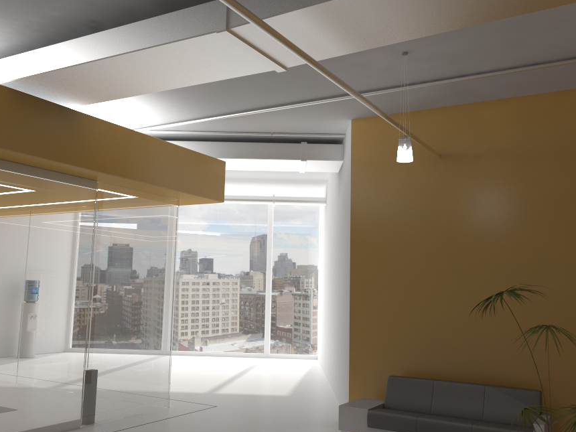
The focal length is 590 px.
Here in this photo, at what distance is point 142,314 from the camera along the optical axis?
28.9ft

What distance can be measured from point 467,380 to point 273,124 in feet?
15.6

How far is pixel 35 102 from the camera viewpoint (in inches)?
265

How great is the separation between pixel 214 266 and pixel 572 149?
11.2m

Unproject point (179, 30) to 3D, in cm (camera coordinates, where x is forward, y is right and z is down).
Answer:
(524, -96, -165)

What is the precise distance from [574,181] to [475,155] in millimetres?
1283

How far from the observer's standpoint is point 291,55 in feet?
18.1

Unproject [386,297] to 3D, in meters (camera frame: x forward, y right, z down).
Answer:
(8.57, 1.40, 1.16)

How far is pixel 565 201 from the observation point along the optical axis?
756cm

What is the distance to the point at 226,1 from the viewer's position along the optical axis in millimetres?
3987

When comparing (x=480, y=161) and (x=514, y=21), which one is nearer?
(x=514, y=21)

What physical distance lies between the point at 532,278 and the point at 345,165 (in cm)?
348

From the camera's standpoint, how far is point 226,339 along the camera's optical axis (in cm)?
1668

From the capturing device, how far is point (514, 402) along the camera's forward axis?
7.19 metres

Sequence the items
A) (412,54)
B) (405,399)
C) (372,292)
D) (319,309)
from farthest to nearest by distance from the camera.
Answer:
(319,309) > (372,292) > (405,399) > (412,54)

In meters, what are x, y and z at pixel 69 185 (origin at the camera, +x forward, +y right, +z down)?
(7.73, -2.88, -0.40)

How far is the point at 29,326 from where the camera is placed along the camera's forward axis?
7126 mm

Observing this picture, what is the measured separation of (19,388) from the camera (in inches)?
275

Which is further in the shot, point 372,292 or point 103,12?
point 372,292

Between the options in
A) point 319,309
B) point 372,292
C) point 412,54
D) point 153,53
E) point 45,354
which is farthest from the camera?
point 319,309

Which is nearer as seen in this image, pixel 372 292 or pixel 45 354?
pixel 45 354

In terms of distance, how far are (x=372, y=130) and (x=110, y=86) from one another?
4079mm

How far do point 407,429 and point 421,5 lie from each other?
16.0 ft
